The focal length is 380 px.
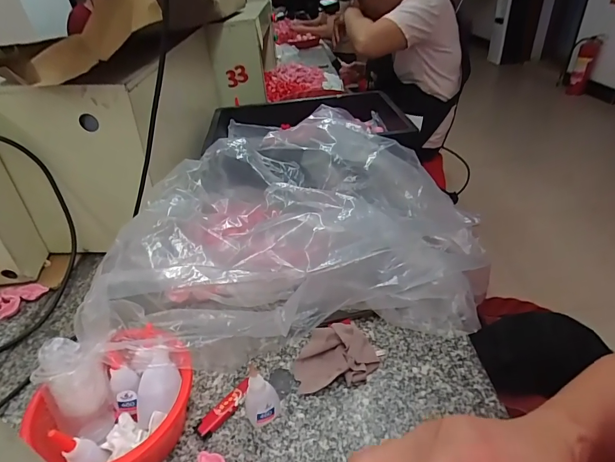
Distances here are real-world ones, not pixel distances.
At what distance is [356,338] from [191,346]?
190mm

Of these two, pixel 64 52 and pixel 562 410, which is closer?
pixel 562 410

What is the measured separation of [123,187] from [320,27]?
1.907 meters

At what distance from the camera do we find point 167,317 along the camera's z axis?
41.2 centimetres

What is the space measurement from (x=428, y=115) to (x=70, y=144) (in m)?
1.032

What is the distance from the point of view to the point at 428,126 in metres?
1.236

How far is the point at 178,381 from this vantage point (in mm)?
385

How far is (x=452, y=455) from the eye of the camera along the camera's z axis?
17.9 centimetres

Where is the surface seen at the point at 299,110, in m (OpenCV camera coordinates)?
(-0.020, -0.320, 1.004)

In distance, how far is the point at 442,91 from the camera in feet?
4.040

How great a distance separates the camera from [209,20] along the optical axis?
0.903m

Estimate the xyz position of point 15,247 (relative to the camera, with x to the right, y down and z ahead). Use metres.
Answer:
(-0.437, 0.025, 0.567)

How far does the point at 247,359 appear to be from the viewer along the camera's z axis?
46.2 cm

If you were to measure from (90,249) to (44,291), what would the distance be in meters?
0.099

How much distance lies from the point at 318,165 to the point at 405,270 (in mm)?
327

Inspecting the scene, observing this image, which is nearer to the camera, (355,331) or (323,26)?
(355,331)

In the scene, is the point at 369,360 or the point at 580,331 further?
the point at 580,331

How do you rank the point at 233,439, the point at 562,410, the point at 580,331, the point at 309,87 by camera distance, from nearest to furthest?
the point at 562,410
the point at 233,439
the point at 580,331
the point at 309,87

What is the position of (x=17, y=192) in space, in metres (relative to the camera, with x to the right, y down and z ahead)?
(-0.440, -0.059, 0.575)

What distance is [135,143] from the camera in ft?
1.790

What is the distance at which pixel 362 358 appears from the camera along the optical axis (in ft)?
1.429

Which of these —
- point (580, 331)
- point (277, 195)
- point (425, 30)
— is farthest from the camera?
point (425, 30)

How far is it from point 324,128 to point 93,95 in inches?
13.67
